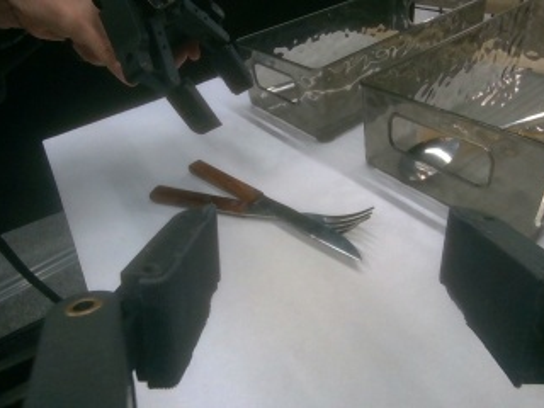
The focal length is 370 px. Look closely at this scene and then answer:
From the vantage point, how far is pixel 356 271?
241 mm

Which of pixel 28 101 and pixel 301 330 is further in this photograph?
pixel 28 101

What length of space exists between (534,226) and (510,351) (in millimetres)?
186

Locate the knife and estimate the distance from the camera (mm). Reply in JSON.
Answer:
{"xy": [294, 216], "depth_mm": 282}

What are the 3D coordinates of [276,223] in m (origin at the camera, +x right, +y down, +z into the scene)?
(0.004, 0.015, 0.292)

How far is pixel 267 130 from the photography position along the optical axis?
16.21 inches

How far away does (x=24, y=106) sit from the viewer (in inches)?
44.84

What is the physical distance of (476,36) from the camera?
34.2 cm

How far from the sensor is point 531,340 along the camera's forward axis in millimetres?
64

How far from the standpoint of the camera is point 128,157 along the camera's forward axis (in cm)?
42.2

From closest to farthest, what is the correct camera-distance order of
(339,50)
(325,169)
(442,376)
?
(442,376), (325,169), (339,50)

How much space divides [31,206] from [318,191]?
1333 millimetres

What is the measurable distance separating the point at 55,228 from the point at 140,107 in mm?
1094

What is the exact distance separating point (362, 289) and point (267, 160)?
177 millimetres

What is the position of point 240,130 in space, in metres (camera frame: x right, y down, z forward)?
(-0.035, -0.084, 0.423)

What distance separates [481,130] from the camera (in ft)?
0.685

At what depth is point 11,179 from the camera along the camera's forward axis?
125.2cm

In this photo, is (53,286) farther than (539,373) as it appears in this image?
Yes
